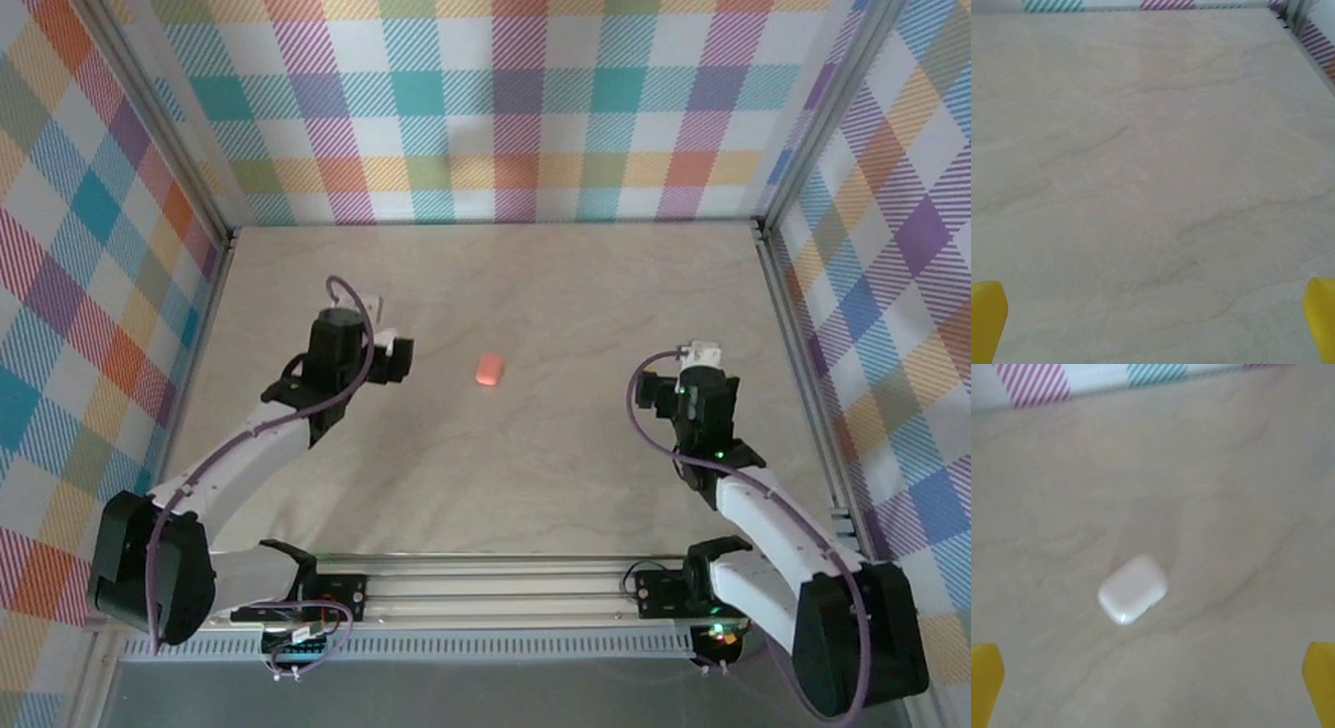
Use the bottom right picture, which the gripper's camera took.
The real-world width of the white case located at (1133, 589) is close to 4 cm.
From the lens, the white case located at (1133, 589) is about 26 cm away.
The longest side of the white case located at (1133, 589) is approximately 6 cm.
